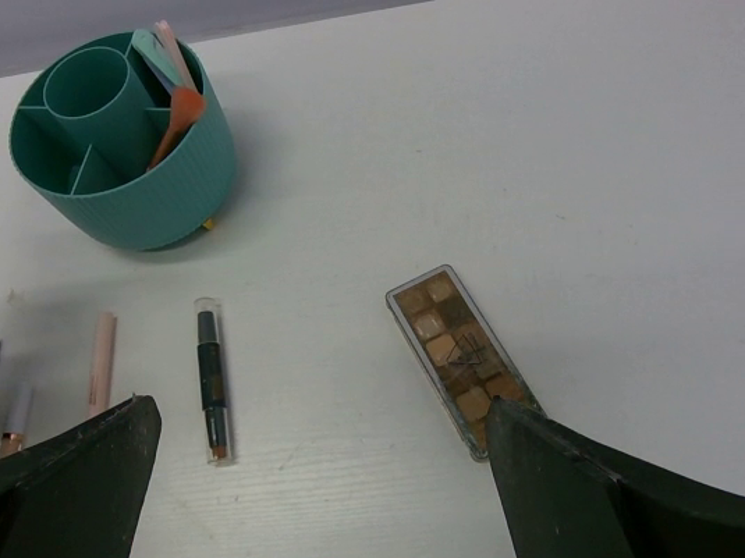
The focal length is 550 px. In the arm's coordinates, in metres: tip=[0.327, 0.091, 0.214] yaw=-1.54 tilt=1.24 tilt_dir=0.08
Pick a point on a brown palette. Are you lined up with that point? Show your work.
Brown palette: pixel (469, 369)
Where the gripper would land if lowered vertically: (381, 489)
Gap right in the picture ≈ 0.061 m
Gap up in the picture ≈ 0.074 m
Picture right, in the arm's axes = (cos(yaw), sin(yaw)) = (cos(-1.54), sin(-1.54)) = (0.031, -1.000)
Picture up, in the arm's axes = (-sin(yaw), cos(yaw)) = (1.000, 0.031)
Move = gap right × picture right + gap up × picture up = 0.061 × (0.031, -1.000) + 0.074 × (1.000, 0.031) = (0.076, -0.059) m
New position = tip + move = (0.327, 0.091) + (0.076, -0.059) = (0.403, 0.032) m
Distance to move = √(0.076² + (-0.059)²) = 0.096 m
Lined up (within 0.02 m)? 0.096 ≥ 0.02, so no
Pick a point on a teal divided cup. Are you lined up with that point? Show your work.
Teal divided cup: pixel (89, 124)
Where the gripper would land if lowered vertically: (381, 489)
Gap right in the picture ≈ -0.170 m
Gap up in the picture ≈ 0.221 m
Picture right, in the arm's axes = (cos(yaw), sin(yaw)) = (cos(-1.54), sin(-1.54)) = (0.031, -1.000)
Picture up, in the arm's axes = (-sin(yaw), cos(yaw)) = (1.000, 0.031)
Move = gap right × picture right + gap up × picture up = -0.170 × (0.031, -1.000) + 0.221 × (1.000, 0.031) = (0.216, 0.177) m
New position = tip + move = (0.327, 0.091) + (0.216, 0.177) = (0.543, 0.268) m
Distance to move = √(0.216² + 0.177²) = 0.279 m
Lined up (within 0.02 m)? 0.279 ≥ 0.02, so no
